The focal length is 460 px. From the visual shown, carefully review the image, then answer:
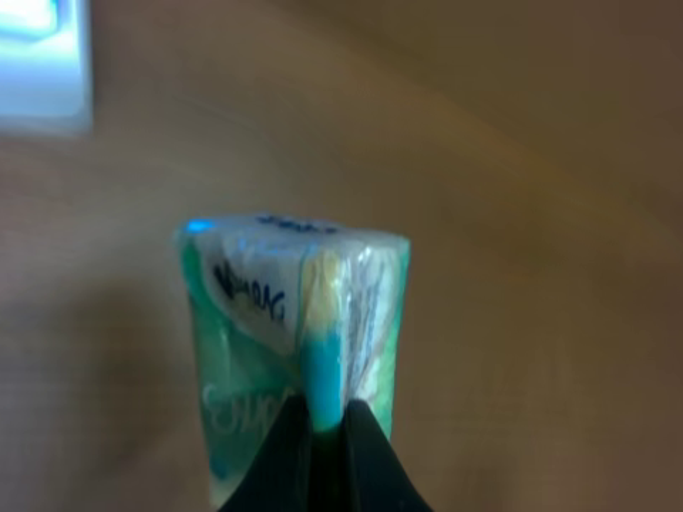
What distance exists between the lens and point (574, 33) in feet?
1.181

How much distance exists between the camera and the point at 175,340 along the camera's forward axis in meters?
0.280

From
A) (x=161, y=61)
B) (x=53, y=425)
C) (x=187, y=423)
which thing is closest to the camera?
(x=53, y=425)

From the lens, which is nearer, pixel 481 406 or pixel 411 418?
pixel 411 418

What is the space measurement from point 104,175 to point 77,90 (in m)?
0.056

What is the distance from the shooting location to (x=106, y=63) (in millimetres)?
285

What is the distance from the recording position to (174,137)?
0.974 ft

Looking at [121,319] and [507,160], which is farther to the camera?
[507,160]

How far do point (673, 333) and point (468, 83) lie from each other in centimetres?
37.3

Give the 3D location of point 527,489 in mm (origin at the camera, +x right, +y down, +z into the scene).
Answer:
(156, 197, 386)

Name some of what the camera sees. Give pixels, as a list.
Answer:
- green-and-white packet (296, 334)

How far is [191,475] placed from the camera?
0.273 m

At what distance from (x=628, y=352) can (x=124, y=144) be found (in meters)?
0.497

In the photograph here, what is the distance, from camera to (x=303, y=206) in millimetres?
330

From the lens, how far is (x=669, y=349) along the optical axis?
503 mm

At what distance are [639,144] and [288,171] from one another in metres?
0.358

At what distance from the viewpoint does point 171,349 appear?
10.96 inches

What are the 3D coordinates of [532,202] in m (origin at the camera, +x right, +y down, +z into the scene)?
(0.183, -0.051, 0.438)
